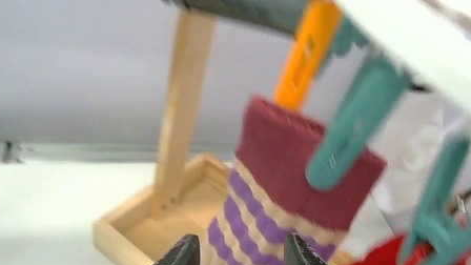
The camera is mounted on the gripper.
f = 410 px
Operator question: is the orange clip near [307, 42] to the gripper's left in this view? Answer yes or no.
No
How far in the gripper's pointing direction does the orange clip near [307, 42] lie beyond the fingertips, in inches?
3.6 inches
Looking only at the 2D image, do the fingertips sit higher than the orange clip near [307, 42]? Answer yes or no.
No
